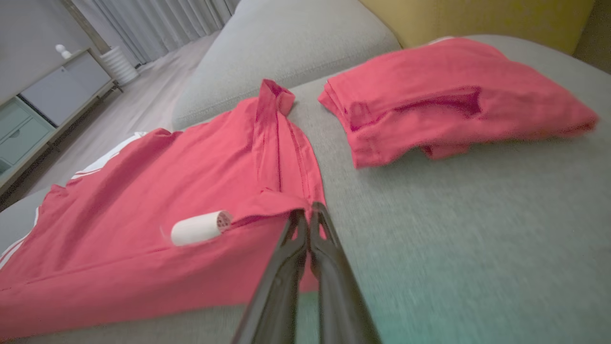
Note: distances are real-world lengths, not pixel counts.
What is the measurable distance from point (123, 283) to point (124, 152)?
206 millimetres

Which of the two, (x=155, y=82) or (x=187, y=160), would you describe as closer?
(x=187, y=160)

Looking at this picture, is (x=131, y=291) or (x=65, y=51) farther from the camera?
(x=65, y=51)

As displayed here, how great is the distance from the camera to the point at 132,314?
15.9 centimetres

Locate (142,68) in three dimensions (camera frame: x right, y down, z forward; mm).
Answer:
(-2186, -1645, 3068)

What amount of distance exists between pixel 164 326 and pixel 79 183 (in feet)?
0.95

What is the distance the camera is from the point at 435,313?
0.12 metres

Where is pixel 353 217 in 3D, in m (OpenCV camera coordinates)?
(0.033, 0.019, 0.163)

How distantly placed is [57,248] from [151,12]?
3942mm

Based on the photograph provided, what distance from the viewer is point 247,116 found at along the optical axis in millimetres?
255

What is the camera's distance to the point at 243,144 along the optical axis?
0.793 feet

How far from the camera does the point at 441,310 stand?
0.388ft

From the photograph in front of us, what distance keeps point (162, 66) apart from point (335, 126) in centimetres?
336.9

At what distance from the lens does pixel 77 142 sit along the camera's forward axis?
1895mm

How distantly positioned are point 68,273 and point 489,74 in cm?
34.1

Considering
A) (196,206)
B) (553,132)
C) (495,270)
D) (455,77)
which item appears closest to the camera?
(495,270)

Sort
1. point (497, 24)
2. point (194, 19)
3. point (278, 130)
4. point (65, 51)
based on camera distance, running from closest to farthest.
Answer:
point (278, 130), point (497, 24), point (65, 51), point (194, 19)

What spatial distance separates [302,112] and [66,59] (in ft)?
9.60

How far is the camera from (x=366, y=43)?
0.46 m

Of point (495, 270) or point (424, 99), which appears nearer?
point (495, 270)

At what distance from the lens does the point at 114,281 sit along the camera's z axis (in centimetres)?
15.1

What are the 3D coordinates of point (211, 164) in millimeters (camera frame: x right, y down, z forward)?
(-96, -27, 237)

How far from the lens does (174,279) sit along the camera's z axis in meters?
0.14
